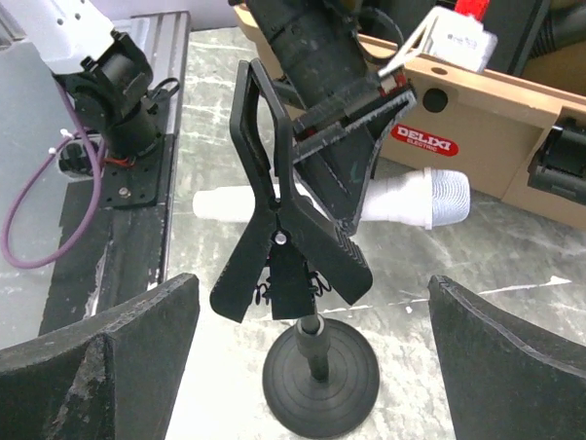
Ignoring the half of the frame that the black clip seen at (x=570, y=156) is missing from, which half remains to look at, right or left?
right
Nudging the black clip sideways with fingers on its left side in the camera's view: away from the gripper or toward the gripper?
away from the gripper
